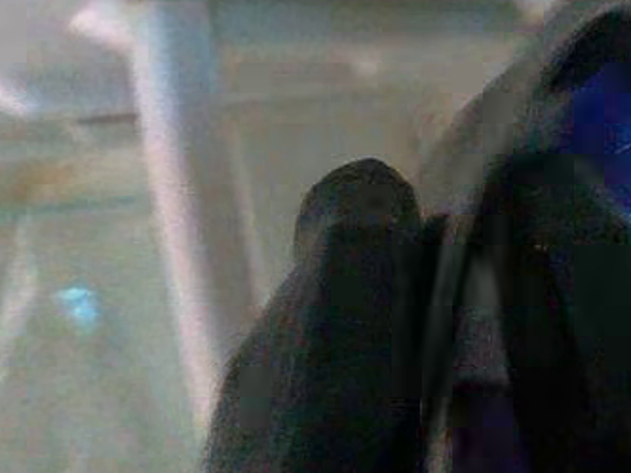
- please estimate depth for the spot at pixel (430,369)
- The camera is 7.2 cm from the spot at pixel (430,369).
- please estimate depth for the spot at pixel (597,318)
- The camera is 6.3 cm from the spot at pixel (597,318).
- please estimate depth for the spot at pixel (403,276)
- The camera is 7.0 cm from the spot at pixel (403,276).
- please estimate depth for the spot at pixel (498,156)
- The camera is 8.3 cm from the spot at pixel (498,156).
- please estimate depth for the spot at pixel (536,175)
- The camera is 7.8 cm from the spot at pixel (536,175).
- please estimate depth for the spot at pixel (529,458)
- The camera is 7.0 cm from the spot at pixel (529,458).
